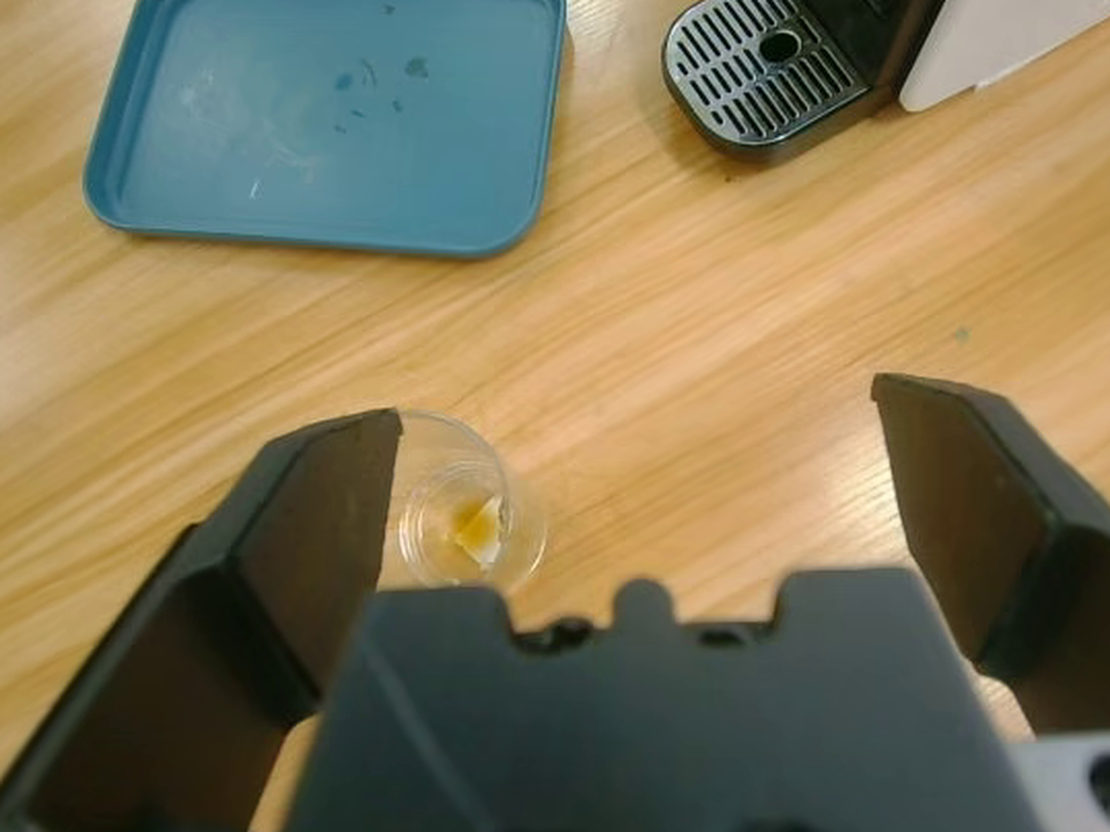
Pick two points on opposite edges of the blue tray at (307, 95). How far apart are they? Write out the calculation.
Physical span: about 24.1 cm
Edges: (113, 76), (553, 110)
Span in the image = sqrt((553 - 113)^2 + (110 - 76)^2) = 441 px
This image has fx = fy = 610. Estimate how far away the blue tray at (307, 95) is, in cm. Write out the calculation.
Depth = focal length * physical span / span in the image = 610 * 24.1 / 441 = 33.3 cm
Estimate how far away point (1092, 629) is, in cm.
7.2
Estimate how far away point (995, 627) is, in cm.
8.2
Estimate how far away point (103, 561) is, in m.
0.286
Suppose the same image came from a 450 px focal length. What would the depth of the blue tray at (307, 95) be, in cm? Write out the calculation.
Depth = focal length * physical span / span in the image = 450 * 24.1 / 441 = 24.6 cm
